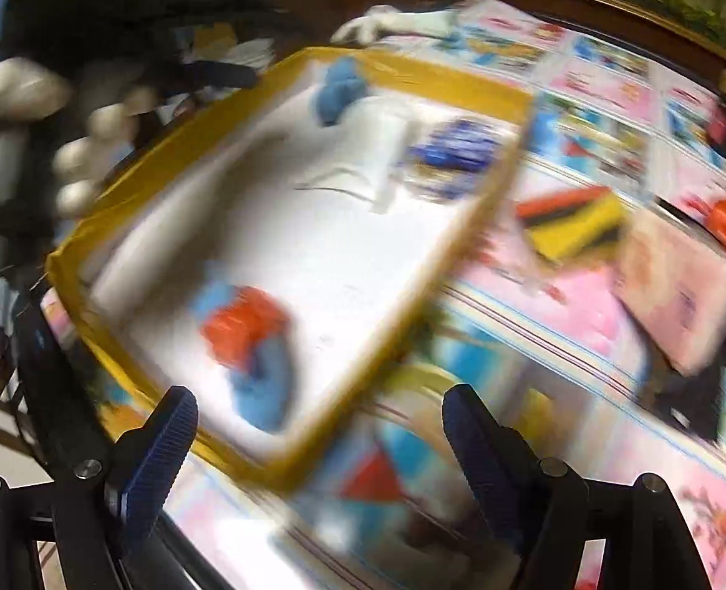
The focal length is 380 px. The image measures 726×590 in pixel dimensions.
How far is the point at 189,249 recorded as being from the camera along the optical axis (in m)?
0.244

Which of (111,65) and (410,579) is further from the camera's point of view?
(410,579)

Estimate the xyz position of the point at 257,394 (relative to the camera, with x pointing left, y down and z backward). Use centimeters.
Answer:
(4.8, 4.7, -17.1)

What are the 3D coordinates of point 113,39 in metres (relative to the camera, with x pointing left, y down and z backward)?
(0.095, -0.102, -0.103)

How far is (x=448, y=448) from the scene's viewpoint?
0.166 m

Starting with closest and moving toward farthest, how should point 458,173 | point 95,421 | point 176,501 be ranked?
point 176,501, point 95,421, point 458,173

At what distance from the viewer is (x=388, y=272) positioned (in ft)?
0.723

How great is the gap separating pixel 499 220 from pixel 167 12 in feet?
0.728

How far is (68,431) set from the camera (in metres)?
0.172

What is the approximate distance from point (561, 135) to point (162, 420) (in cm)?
35.7

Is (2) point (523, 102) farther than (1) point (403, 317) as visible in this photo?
Yes

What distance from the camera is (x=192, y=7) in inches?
4.53

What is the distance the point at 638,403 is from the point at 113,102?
0.285 meters

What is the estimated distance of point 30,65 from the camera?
0.082 m

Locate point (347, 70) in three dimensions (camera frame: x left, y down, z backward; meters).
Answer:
(0.009, -0.190, -0.288)

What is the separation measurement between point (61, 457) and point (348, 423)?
0.570 ft

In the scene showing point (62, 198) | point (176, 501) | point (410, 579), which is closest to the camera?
point (62, 198)

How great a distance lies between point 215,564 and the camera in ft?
0.453

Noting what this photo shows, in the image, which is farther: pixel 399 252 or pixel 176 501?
pixel 399 252

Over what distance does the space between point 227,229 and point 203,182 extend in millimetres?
66

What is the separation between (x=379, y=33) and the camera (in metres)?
0.427

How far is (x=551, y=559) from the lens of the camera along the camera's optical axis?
49mm

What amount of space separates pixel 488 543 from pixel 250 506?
0.110m
